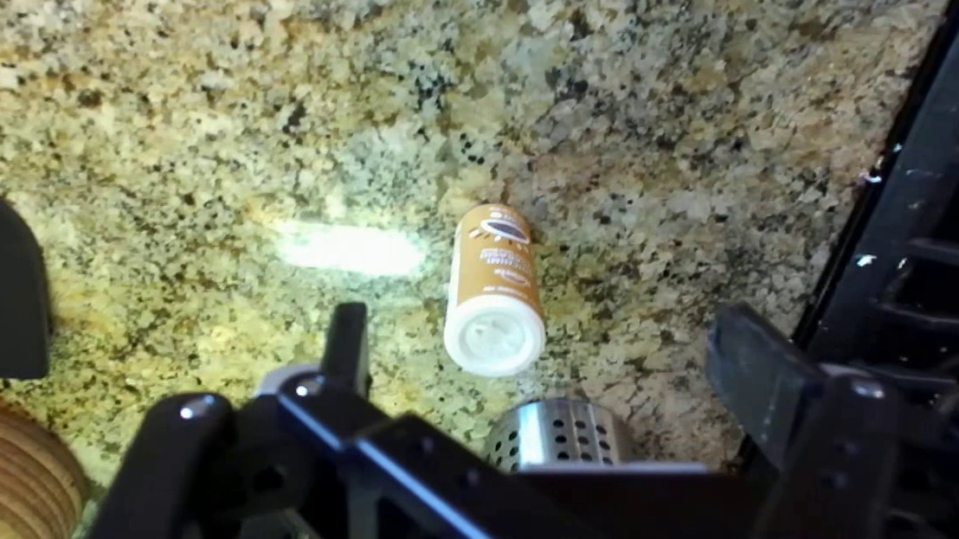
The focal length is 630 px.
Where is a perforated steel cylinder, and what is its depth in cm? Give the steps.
Location: (567, 427)
Opposite edges: (489, 438), (623, 429)
Apparent span = sqrt((623 - 489)^2 + (438 - 429)^2) = 134 px
Real span: about 10.1 cm
Distance from the camera = focal length * real span / apparent span = 630 * 10.1 / 134 = 47.5 cm
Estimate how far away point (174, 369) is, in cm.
50.5
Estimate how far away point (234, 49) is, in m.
0.367
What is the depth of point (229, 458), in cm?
10.7
